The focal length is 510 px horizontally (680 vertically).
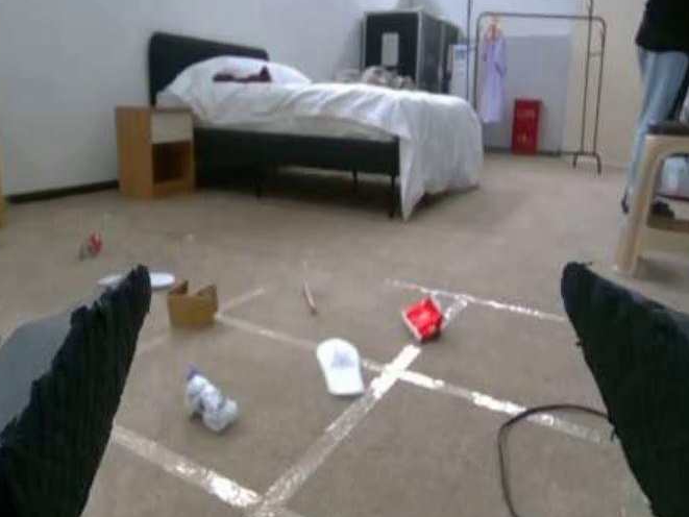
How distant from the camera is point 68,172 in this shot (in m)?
3.17

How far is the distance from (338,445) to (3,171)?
108.24 inches

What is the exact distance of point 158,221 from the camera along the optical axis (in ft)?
8.72

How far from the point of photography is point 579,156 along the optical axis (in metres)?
5.84

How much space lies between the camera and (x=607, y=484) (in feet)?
3.02

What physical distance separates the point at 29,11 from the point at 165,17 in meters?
1.04

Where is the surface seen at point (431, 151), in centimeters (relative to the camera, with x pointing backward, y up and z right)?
(-313.6, 48.3, 52.2)

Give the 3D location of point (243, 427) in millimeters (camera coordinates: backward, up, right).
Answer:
(-1012, -258, -204)

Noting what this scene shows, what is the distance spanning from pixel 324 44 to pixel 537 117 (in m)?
2.66

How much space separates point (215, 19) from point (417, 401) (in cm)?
376.9

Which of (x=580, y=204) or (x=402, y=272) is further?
(x=580, y=204)

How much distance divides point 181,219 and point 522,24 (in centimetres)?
503.3

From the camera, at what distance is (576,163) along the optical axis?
576.3 cm

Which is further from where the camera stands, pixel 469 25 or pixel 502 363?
pixel 469 25

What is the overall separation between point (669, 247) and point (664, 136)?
12.92 inches

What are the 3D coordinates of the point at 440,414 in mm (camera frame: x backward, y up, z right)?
(-1097, -252, 206)

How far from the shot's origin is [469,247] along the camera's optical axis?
240.4cm

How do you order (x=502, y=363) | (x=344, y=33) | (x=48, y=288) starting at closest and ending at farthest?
1. (x=502, y=363)
2. (x=48, y=288)
3. (x=344, y=33)

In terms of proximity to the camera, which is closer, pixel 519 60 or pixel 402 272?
pixel 402 272

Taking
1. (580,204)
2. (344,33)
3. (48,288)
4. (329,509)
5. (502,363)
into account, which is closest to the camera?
(329,509)

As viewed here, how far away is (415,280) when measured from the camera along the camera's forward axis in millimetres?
1917

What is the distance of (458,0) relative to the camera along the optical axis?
7.10 meters

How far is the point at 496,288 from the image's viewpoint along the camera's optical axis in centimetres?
187.5
